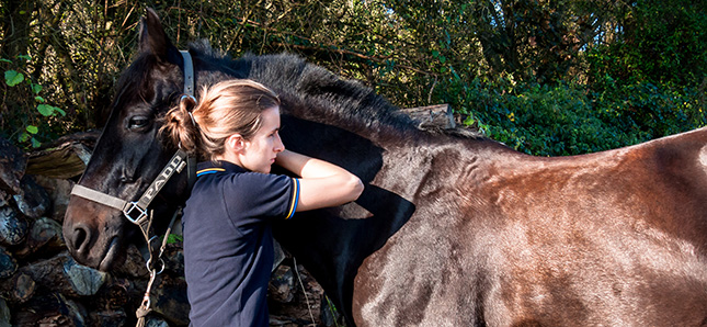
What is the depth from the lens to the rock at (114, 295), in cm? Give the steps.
Edges: (92, 297), (131, 297)
Physical span across the line of sight ≈ 28.5 cm
Span in the image = 131 - 92 = 39 px
Focal length ≈ 540 px
Depth = focal length · physical span / span in the image = 540 · 28.5 / 39 = 394.6 cm
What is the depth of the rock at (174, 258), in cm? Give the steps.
Edges: (178, 240), (177, 274)
Physical span across the line of sight ≈ 26.9 cm
Span in the image = √((178 - 177)² + (274 - 240)²) = 34 px
Depth = focal length · physical span / span in the image = 540 · 26.9 / 34 = 427.2 cm
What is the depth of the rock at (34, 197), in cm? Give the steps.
Edges: (20, 182), (49, 210)
Physical span across the line of sight ≈ 28.1 cm
Span in the image = √((49 - 20)² + (210 - 182)²) = 40 px
Depth = focal length · physical span / span in the image = 540 · 28.1 / 40 = 379.4 cm
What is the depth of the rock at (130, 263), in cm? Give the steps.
Edges: (113, 270), (147, 270)
Physical span across the line of sight ≈ 25.6 cm
Span in the image = 147 - 113 = 34 px
Depth = focal length · physical span / span in the image = 540 · 25.6 / 34 = 406.6 cm
